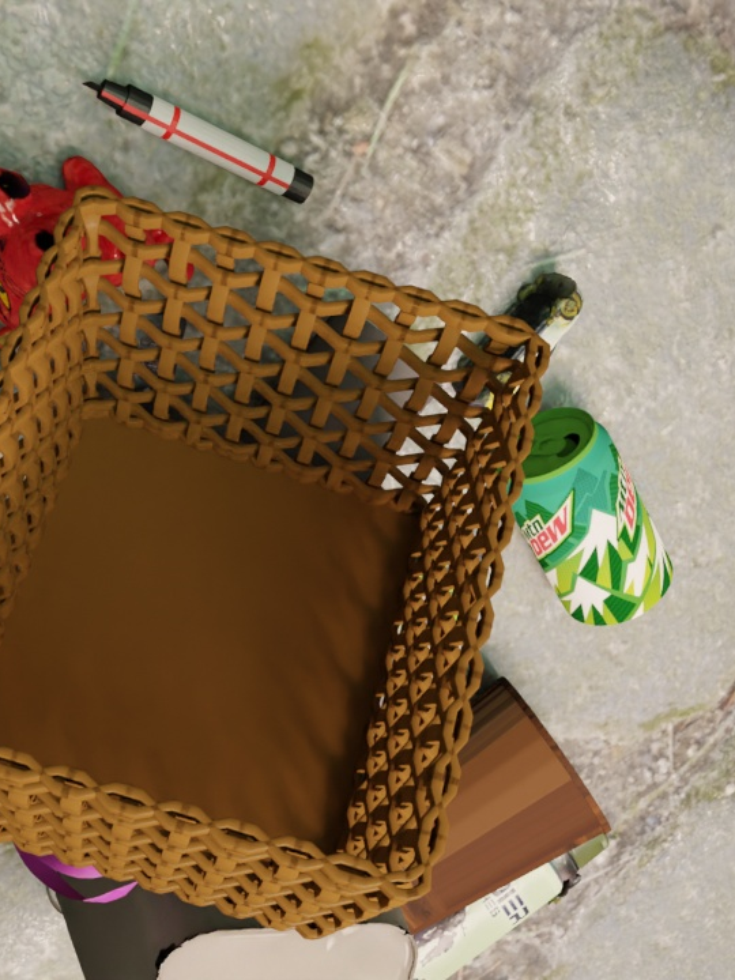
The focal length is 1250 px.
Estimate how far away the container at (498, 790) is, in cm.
91.1
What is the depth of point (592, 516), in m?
0.831
